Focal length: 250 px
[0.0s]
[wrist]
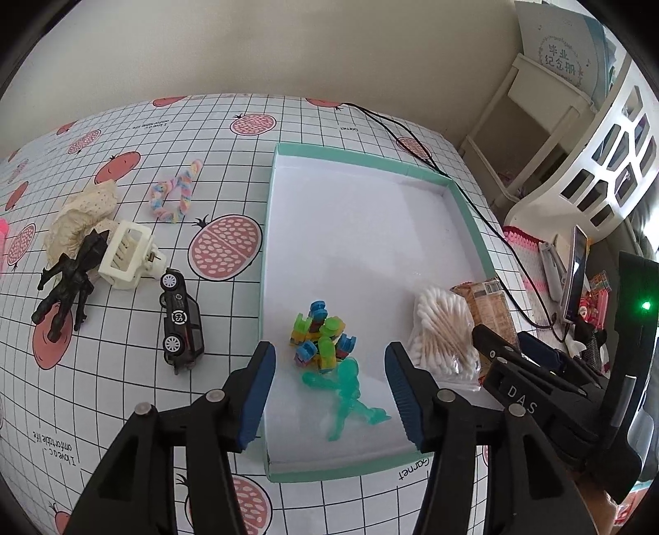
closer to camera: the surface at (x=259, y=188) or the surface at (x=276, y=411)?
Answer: the surface at (x=276, y=411)
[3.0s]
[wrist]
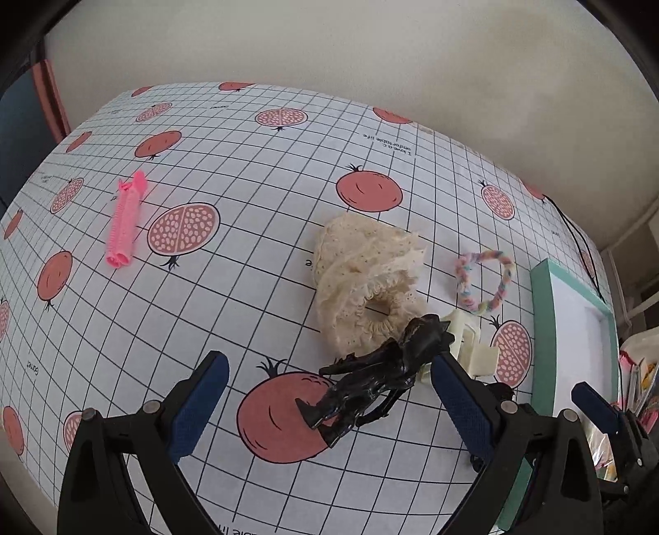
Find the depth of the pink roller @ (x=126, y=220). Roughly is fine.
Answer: approximately 17 cm
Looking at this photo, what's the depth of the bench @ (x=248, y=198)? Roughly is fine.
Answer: approximately 22 cm
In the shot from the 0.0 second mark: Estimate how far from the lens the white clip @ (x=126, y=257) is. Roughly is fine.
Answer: approximately 15 cm
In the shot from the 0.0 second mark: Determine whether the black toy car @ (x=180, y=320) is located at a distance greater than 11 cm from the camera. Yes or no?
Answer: yes
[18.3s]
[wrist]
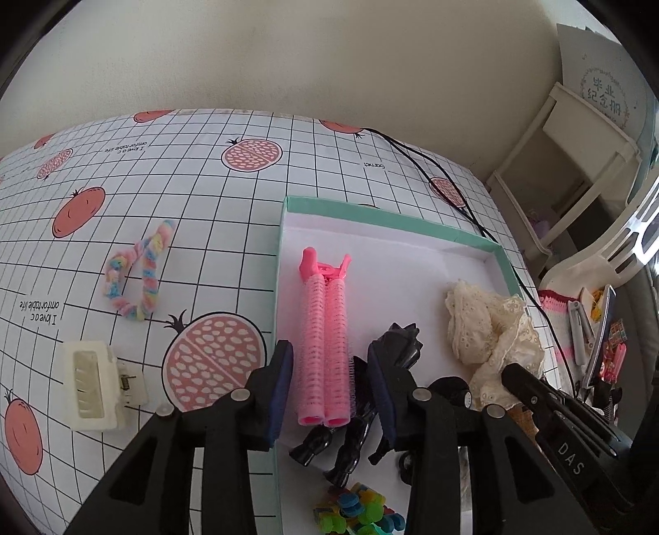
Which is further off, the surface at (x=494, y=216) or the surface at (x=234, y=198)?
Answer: the surface at (x=494, y=216)
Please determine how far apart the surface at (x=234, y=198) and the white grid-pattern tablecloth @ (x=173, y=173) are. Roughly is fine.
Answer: approximately 8 cm
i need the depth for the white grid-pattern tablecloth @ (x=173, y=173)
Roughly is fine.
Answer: approximately 20 cm
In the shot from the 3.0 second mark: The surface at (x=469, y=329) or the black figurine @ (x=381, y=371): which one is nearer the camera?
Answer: the black figurine @ (x=381, y=371)
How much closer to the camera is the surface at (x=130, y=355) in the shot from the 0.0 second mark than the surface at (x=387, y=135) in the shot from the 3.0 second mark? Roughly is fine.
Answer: 16 cm
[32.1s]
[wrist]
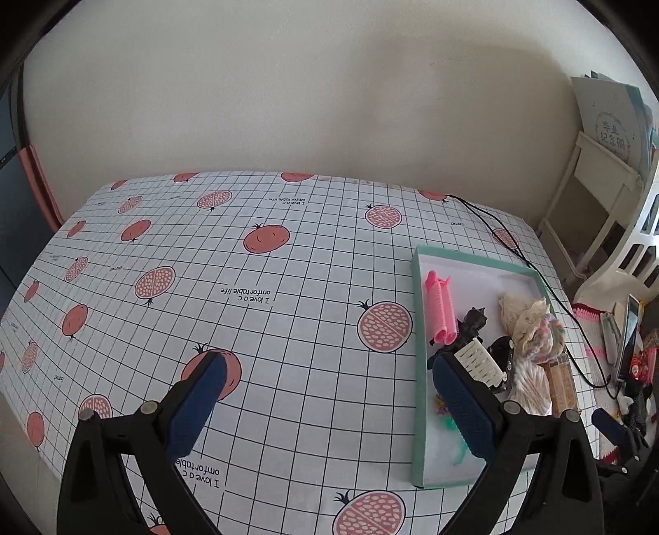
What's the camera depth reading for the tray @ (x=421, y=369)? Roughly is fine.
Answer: approximately 23 cm
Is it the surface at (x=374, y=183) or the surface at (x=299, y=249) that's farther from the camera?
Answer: the surface at (x=374, y=183)
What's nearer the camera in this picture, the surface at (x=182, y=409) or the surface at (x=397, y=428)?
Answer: the surface at (x=182, y=409)
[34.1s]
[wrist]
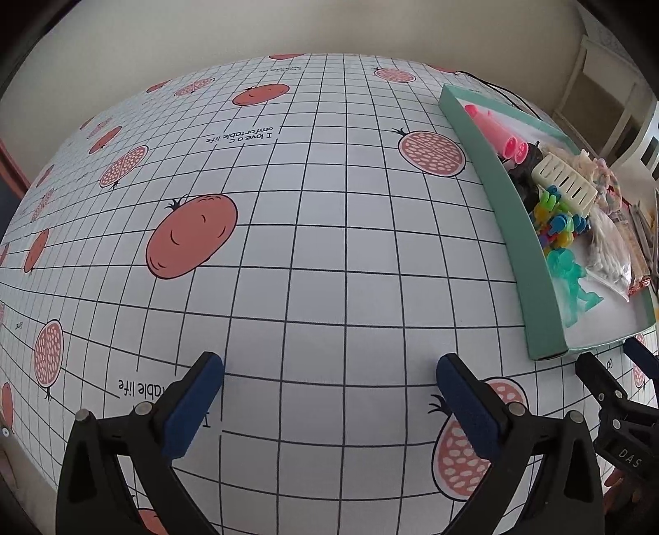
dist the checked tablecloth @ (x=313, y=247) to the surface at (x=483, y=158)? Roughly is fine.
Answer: approximately 16 cm
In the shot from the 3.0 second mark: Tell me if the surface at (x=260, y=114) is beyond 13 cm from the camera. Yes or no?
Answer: yes
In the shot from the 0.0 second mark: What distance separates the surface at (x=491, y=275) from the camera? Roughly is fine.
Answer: approximately 23 cm
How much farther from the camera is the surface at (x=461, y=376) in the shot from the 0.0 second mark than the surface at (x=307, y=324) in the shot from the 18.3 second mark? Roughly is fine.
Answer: 5 cm
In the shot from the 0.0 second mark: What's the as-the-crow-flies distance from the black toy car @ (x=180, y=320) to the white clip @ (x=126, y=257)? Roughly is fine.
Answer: approximately 8 cm
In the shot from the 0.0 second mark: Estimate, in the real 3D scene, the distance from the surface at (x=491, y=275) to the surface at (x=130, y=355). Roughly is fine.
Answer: approximately 34 cm
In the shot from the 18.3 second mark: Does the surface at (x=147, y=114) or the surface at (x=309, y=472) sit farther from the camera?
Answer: the surface at (x=147, y=114)
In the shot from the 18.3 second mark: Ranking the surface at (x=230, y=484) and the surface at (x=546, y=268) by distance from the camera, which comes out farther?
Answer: the surface at (x=546, y=268)
